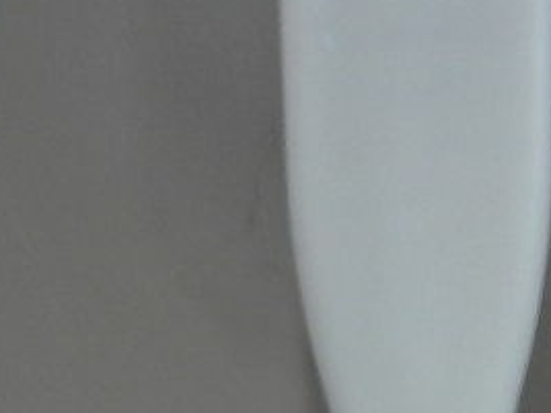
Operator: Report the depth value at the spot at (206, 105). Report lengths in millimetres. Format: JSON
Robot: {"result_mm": 240}
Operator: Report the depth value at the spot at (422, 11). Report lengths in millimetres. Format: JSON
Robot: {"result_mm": 159}
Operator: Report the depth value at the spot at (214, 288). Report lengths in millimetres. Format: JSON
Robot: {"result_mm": 240}
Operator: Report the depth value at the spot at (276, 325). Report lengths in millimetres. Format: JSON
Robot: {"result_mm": 236}
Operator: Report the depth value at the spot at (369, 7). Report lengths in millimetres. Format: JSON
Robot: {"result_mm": 160}
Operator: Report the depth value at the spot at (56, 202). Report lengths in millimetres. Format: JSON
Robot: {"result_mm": 248}
